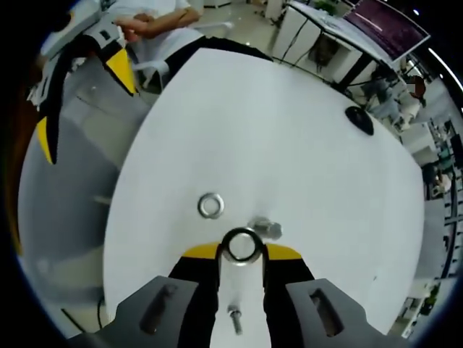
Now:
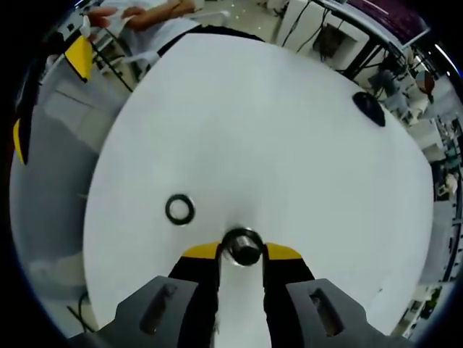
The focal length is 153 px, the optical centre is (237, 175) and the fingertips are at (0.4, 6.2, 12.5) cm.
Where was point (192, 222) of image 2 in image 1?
[221, 215]
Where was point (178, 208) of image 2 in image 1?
[210, 204]
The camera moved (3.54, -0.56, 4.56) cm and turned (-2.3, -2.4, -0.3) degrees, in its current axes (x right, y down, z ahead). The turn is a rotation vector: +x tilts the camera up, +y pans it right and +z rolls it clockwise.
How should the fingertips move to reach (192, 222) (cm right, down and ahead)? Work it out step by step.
Match in image 1: (221, 215)
Lens distortion: small
With the camera's turn undone = (221, 215) rotated by (2.3, 2.4, 0.3) degrees = (227, 208)
Parallax in x = 227 - 192 = 35 px
Pixels from centre = 227 - 237 = -10 px
Depth = (focal length × move right - pixels from centre × move ahead) / parallax = (153 × 3.54 - (-10) × 4.56) / 35 = (541.62 - (-45.6)) / 35 = 587.22 / 35 = 16.8 cm
Right of the camera ≈ -5.3 cm
Down from the camera ≈ 5.5 cm
From the fingertips = (right, down, depth) - fingertips = (-5.3, 5.5, 16.8) - (0.4, 6.2, 12.5) = (-5.7, -0.7, 4.3) cm
If I closed now, would that point be between the fingertips? no
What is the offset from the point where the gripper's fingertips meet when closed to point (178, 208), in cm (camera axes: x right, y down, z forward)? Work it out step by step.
Match in image 1: (210, 204)
Lens distortion: small
With the camera's turn undone = (210, 204) rotated by (2.3, 2.4, 0.3) degrees = (217, 197)
Parallax in x = 217 - 178 = 39 px
Pixels from centre = 217 - 237 = -20 px
Depth = (focal length × move right - pixels from centre × move ahead) / parallax = (153 × 3.54 - (-20) × 4.56) / 39 = (541.62 - (-91.2)) / 39 = 632.82 / 39 = 16.2 cm
Right of the camera ≈ -6.7 cm
Down from the camera ≈ 3.7 cm
From the fingertips = (right, down, depth) - fingertips = (-6.7, 3.7, 16.2) - (0.4, 6.2, 12.5) = (-7.1, -2.5, 3.7) cm
If I closed now, would that point be between the fingertips? no
